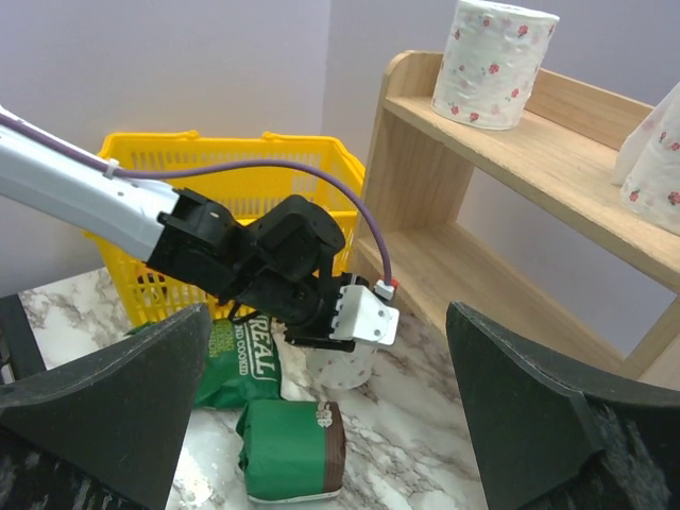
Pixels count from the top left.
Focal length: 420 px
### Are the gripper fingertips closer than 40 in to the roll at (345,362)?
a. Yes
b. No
a

